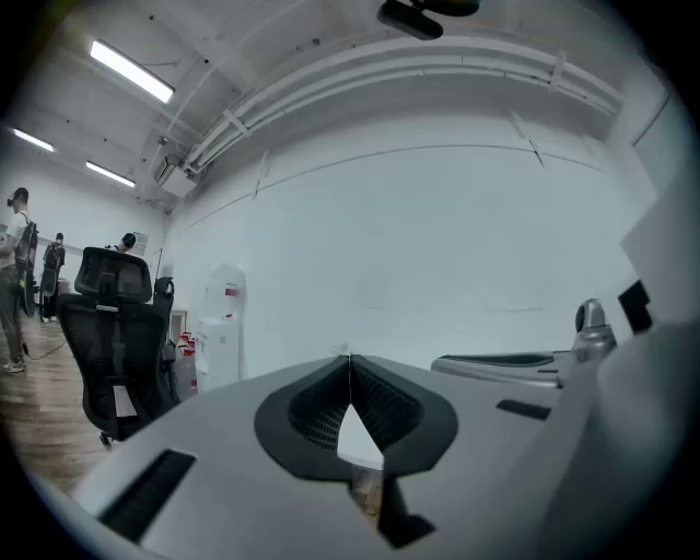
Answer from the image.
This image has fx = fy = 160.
distance camera to the spot at pixel 469,149 (m)	0.77
the spot at pixel 198,288 distance from lens (m)	1.70
larger camera distance the spot at pixel 330,144 or the spot at pixel 235,242	spot at pixel 235,242
camera range to the spot at pixel 312,177 (m)	1.20
far object the spot at pixel 263,233 vs the spot at pixel 370,163	spot at pixel 263,233
